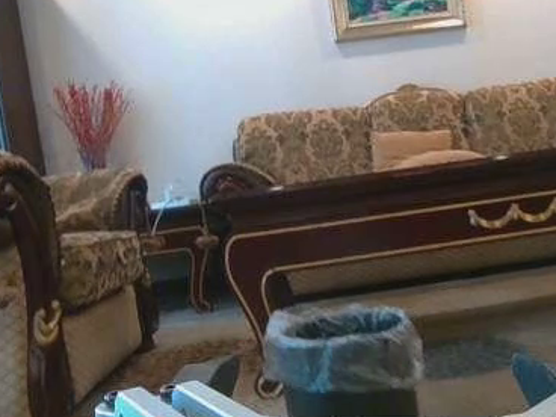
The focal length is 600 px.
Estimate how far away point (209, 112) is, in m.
3.55
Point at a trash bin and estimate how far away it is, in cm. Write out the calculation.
Pixel: (343, 361)
Edges: (266, 361), (422, 361)
Span in the image = 422 - 266 = 156 px
Real span: about 24.9 cm
Depth = focal length * real span / span in the image = 600 * 24.9 / 156 = 95.8 cm
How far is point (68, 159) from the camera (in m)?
3.50
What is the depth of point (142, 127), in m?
3.52
